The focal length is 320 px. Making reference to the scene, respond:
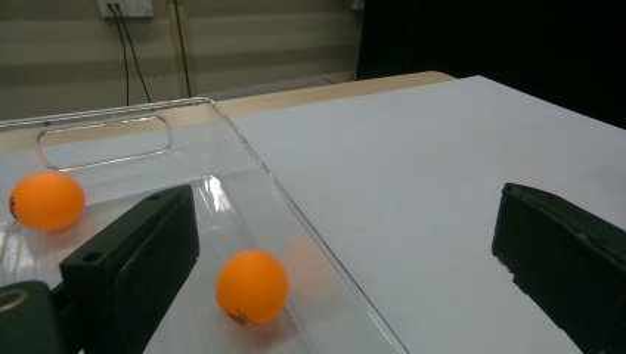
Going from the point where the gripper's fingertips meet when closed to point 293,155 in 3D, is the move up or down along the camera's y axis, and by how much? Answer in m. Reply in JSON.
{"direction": "up", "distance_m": 0.031}

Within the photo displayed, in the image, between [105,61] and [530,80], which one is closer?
[530,80]

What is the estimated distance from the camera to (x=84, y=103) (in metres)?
1.251

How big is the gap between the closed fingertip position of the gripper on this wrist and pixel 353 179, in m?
0.208

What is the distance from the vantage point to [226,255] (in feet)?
0.755

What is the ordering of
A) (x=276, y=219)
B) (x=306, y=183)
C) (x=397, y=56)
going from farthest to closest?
(x=397, y=56), (x=306, y=183), (x=276, y=219)

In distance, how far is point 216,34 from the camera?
1.385 meters

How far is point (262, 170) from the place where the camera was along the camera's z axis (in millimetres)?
188

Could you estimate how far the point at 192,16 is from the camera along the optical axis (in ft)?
4.267

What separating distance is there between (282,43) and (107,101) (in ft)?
2.672

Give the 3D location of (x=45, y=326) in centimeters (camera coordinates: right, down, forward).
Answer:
(-4.0, 2.2, 4.7)

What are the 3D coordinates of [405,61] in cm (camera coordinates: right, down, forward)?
(40.7, -51.5, 141.5)

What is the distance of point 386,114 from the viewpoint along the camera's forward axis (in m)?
0.449

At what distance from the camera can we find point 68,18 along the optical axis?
1.097 meters

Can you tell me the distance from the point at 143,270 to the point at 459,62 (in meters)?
1.367

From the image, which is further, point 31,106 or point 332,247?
point 31,106

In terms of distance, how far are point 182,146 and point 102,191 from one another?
77 millimetres

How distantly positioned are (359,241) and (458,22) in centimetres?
121.9

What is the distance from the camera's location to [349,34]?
5.676ft

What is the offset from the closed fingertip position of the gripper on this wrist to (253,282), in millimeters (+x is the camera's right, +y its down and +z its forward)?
(-42, 49, 57)

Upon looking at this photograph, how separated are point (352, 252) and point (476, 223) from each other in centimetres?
12.2

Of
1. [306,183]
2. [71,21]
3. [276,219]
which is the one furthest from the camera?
[71,21]

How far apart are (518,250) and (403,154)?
11.62 inches

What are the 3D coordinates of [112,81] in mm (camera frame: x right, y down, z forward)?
(-796, -380, 1264)

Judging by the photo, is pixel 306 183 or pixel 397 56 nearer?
pixel 306 183

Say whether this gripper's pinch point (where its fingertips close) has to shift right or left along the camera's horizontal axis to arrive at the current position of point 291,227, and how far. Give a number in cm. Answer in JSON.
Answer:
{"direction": "left", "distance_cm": 2.1}

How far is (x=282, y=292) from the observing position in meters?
0.179
